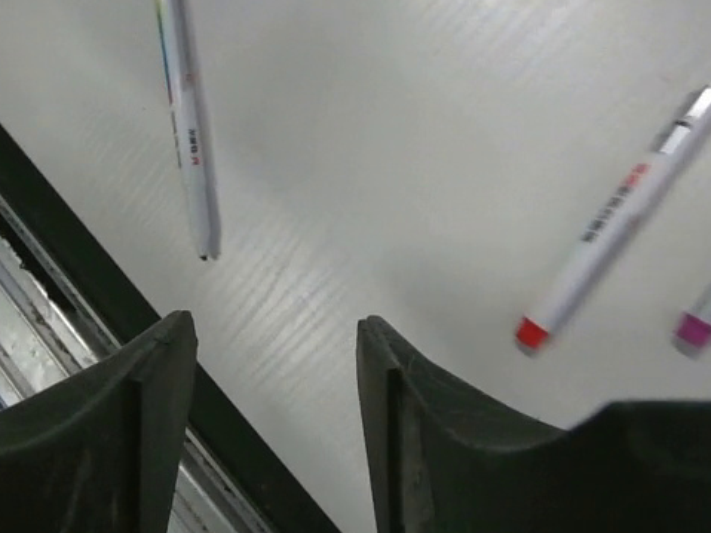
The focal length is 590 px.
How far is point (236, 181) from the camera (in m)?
0.239
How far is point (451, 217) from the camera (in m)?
0.209
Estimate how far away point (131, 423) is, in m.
0.093
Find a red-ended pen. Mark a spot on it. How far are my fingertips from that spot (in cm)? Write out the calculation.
Where the fingertips would meet: pixel (285, 320), depth ≈ 14.9 cm
Red-ended pen: pixel (653, 172), depth ≈ 18.4 cm
Forward = object depth − fingertip depth = 18.4 − 14.9 = 3.5 cm
Right of the fingertips ≈ 11.7 cm
Down from the fingertips ≈ -4.3 cm
Straight-line distance = √(forward² + right² + down²) = √(3.5² + 11.7² + (-4.3)²) = 12.9 cm
